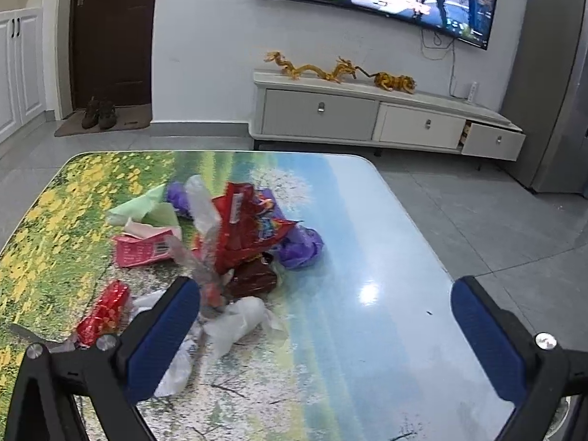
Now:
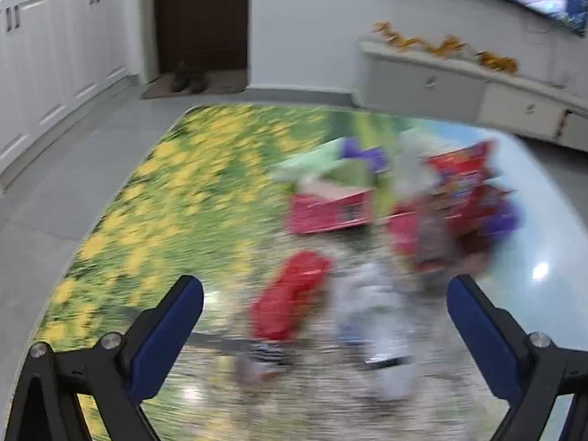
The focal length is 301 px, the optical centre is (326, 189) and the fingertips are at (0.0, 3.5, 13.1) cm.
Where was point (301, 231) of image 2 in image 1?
[122, 265]
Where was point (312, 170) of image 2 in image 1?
[135, 213]
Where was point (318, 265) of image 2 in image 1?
[118, 291]
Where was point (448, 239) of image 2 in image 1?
[215, 271]
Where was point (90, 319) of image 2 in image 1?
out of view
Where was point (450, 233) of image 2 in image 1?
[216, 266]
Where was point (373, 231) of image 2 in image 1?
[181, 263]
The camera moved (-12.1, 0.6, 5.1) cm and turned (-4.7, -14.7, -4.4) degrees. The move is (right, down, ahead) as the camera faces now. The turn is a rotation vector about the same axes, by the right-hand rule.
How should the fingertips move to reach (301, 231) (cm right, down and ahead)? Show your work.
In image 1: (122, 265)
Lens distortion: too large to triangulate
Depth: about 25.3 cm
Right of the camera = (x - centre x) * depth / focal length = (301 - 326) * 25.3 / 301 = -2.1 cm
Down from the camera = (y - centre y) * depth / focal length = (231 - 189) * 25.3 / 301 = 3.5 cm
From the fingertips = (right, down, depth) - fingertips = (-2.1, 3.5, 25.3) - (0.0, 3.5, 13.1) = (-2.1, 0.0, 12.2) cm
Between the fingers? no
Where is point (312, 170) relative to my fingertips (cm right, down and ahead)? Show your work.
In image 1: (135, 213)
Lens distortion: too large to triangulate
Depth: about 27.2 cm
Right of the camera = (x - centre x) * depth / focal length = (312 - 326) * 27.2 / 301 = -1.3 cm
Down from the camera = (y - centre y) * depth / focal length = (170 - 189) * 27.2 / 301 = -1.7 cm
From the fingertips = (right, down, depth) - fingertips = (-1.3, -1.7, 27.2) - (0.0, 3.5, 13.1) = (-1.3, -5.2, 14.1) cm
Between the fingers? no
